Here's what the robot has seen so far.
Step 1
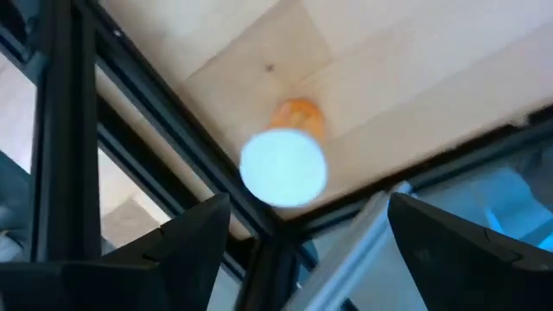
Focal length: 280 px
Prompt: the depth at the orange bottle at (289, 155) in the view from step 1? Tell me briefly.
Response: About 13.8 cm.

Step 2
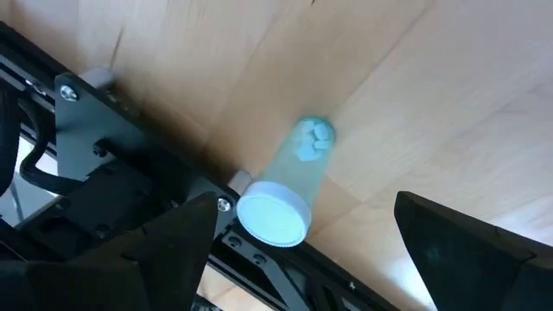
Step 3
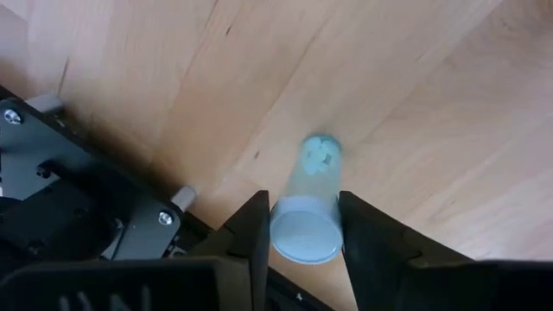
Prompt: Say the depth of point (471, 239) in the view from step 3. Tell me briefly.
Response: It's 15.0 cm away.

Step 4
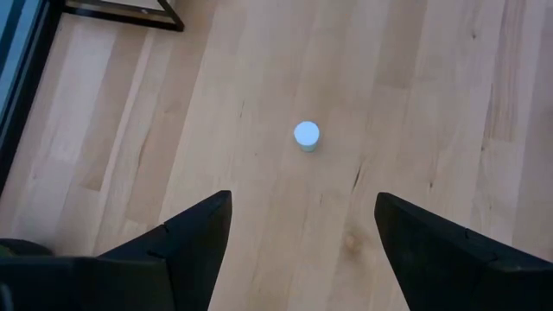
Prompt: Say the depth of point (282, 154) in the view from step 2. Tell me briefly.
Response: Somewhere near 12.2 cm.

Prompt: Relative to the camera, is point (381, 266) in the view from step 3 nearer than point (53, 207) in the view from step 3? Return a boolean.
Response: True

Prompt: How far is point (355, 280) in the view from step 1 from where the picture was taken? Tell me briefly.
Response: Close to 18.6 cm.

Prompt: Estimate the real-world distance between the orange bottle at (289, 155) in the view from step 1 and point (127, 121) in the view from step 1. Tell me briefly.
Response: About 15.6 cm apart.

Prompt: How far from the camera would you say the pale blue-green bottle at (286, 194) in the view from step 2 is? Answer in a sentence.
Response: The camera is 9.6 cm from the pale blue-green bottle at (286, 194) in the view from step 2.

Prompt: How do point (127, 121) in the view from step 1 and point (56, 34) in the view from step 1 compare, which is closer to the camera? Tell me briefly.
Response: Point (56, 34) in the view from step 1 sits closer.

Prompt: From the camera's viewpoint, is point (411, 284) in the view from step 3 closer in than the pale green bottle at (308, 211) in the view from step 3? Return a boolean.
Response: True

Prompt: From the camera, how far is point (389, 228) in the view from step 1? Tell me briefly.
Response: The depth is 20.2 cm.

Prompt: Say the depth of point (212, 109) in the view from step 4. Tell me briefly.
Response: Approximately 38.0 cm.

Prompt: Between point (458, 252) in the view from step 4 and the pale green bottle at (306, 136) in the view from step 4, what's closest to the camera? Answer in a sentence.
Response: The closer one is point (458, 252) in the view from step 4.

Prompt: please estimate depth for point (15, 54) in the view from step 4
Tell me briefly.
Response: 40.3 cm.

